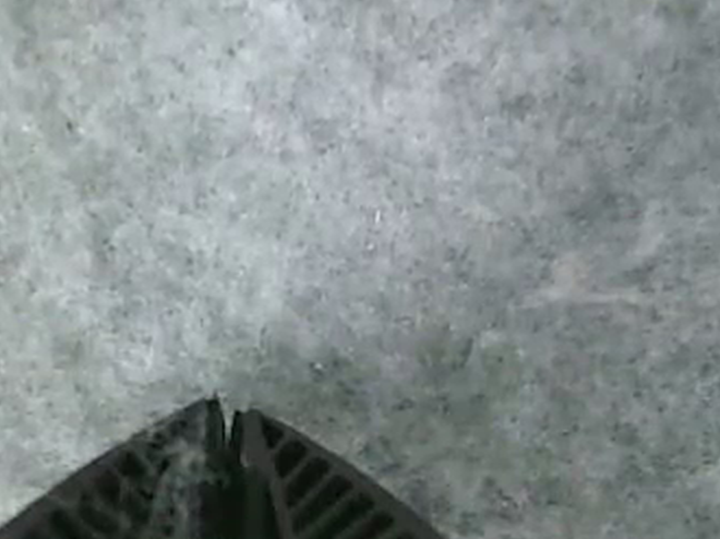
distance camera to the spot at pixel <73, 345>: 142 millimeters
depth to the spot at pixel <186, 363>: 145 millimeters
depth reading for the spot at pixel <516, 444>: 154 millimeters
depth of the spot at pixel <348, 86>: 154 millimeters
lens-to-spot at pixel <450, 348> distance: 154 millimeters
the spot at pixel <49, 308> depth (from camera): 142 millimeters
